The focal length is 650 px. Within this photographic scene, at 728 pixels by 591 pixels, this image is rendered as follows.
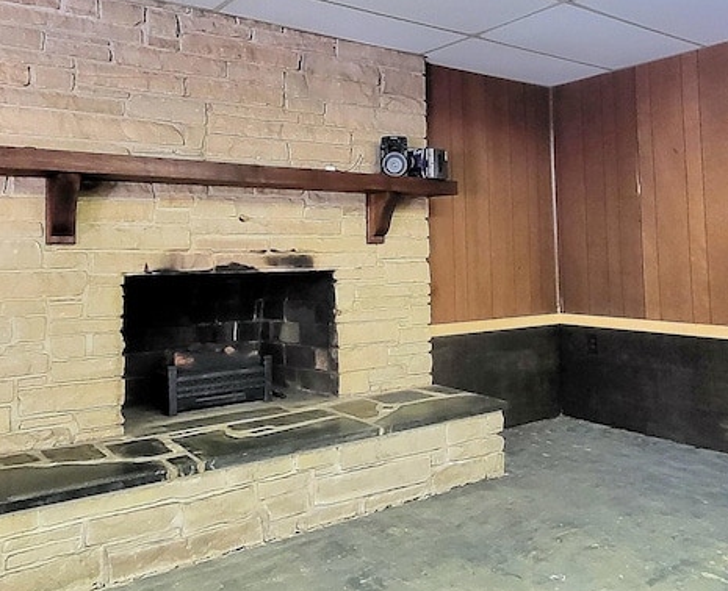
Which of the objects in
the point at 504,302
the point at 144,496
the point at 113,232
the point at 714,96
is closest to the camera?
the point at 144,496

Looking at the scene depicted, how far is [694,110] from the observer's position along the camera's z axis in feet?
12.4

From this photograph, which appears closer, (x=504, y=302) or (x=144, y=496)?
(x=144, y=496)

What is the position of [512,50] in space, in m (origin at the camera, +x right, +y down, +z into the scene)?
(0.89, -1.46, 3.78)

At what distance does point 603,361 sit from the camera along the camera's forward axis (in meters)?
4.37

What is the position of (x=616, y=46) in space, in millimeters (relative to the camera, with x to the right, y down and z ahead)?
(1474, -1460, 3668)

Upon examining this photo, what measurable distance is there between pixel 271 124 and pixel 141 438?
164cm

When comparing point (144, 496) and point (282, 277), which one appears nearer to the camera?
point (144, 496)

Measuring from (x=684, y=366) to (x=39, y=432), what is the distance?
11.3 feet

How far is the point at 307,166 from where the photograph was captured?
348 cm

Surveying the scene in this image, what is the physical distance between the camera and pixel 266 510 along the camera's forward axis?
109 inches

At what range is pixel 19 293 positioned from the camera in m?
2.80

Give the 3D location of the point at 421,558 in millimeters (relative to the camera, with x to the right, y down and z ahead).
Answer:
(225, 1005, 2534)

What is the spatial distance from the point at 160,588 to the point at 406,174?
2323 millimetres

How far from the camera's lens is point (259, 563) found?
2.58 meters

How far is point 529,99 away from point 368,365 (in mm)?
2283

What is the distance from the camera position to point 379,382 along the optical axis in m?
3.76

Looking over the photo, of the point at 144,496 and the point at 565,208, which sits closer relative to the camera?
the point at 144,496

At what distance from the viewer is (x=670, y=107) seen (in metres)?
3.91

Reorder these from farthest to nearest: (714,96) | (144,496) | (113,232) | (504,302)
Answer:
(504,302) > (714,96) > (113,232) > (144,496)

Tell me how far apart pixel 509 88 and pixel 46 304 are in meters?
3.17

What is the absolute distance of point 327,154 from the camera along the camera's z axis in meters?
3.55

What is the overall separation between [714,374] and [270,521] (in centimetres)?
267
